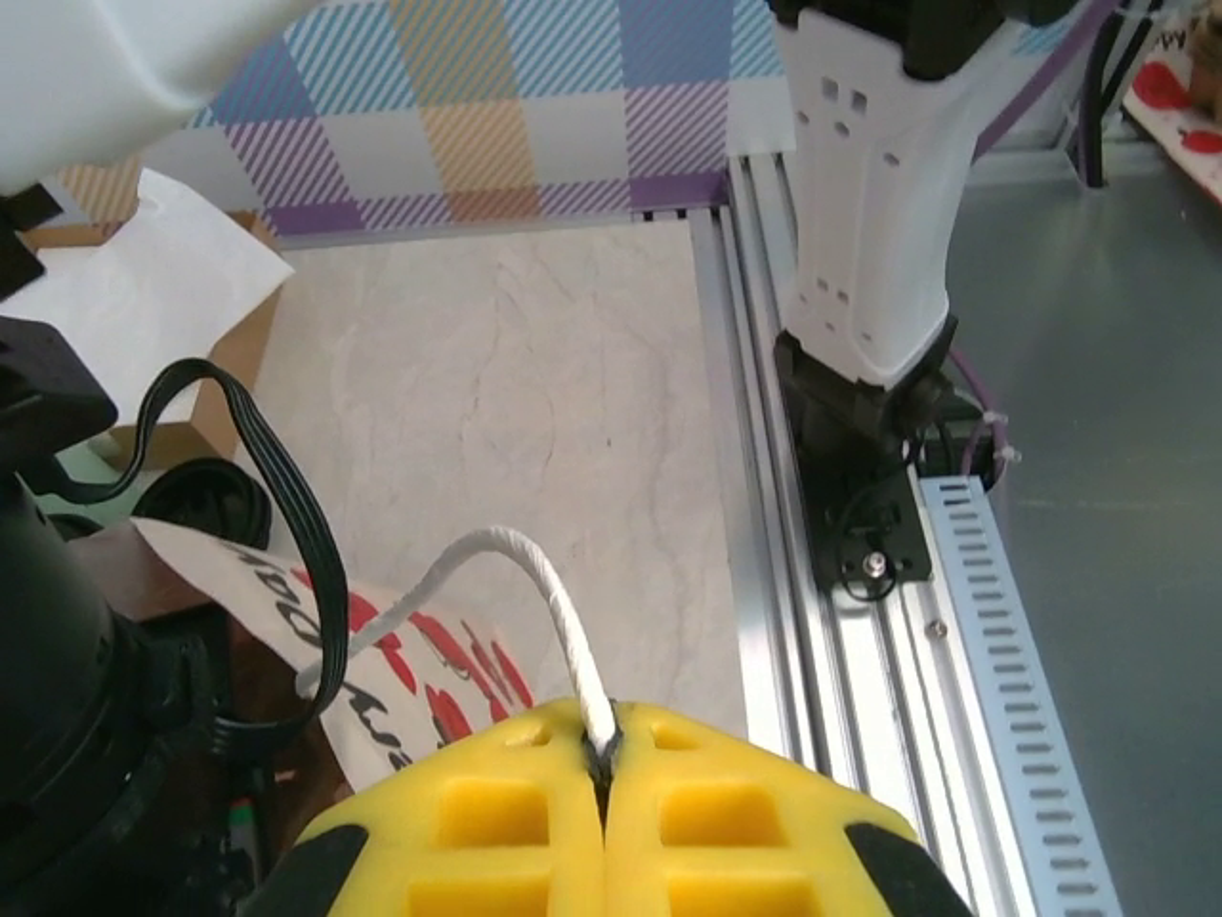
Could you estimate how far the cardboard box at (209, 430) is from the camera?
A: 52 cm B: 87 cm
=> A
